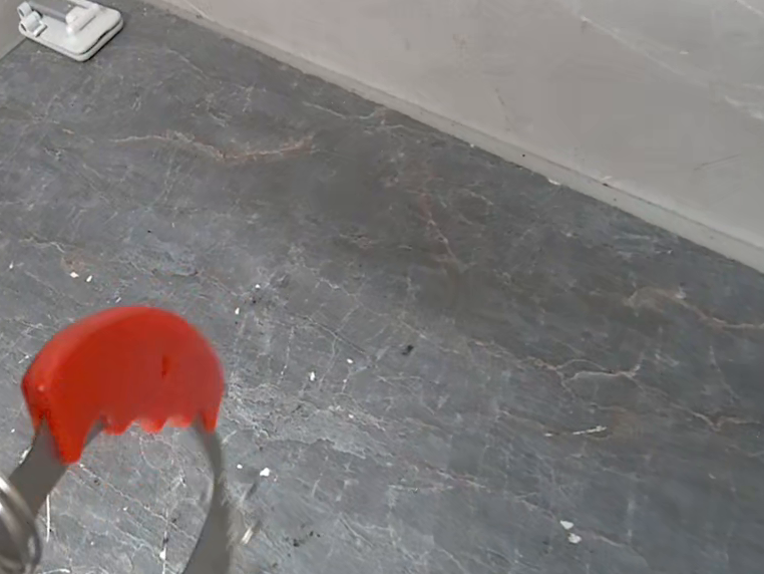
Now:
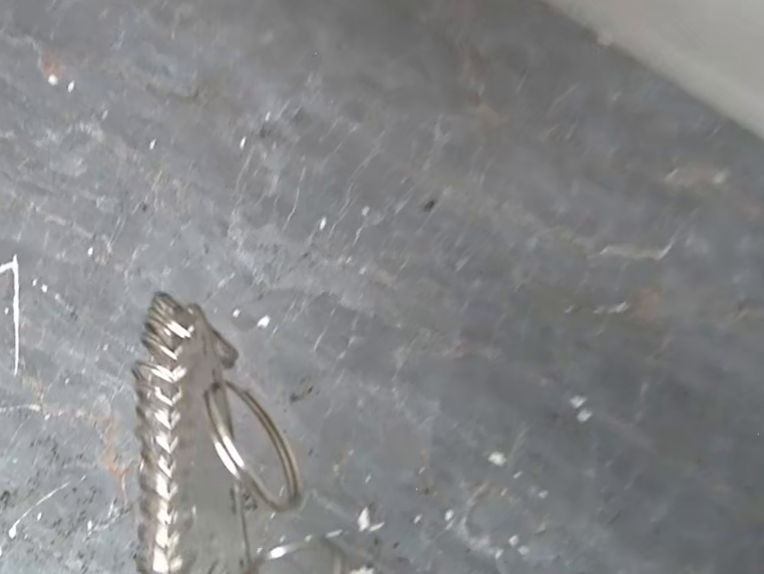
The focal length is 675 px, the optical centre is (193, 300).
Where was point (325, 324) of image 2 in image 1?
[320, 469]
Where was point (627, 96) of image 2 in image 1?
[582, 230]
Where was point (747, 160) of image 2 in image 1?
[705, 275]
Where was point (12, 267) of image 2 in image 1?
hidden
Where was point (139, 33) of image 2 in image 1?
[146, 226]
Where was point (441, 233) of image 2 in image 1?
[422, 374]
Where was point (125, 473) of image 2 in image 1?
out of view
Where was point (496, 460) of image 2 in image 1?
out of view
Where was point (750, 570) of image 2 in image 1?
out of view
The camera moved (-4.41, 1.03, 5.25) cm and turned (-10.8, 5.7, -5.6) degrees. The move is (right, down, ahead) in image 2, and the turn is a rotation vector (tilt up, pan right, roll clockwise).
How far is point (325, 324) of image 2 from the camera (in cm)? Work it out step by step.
In image 1: (320, 469)
Lens distortion: small, but non-square pixels can throw off triangulation
Depth ≈ 38.6 cm
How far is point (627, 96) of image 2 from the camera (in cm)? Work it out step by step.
In image 1: (582, 230)
Lens distortion: small, but non-square pixels can throw off triangulation
Depth ≈ 43.1 cm
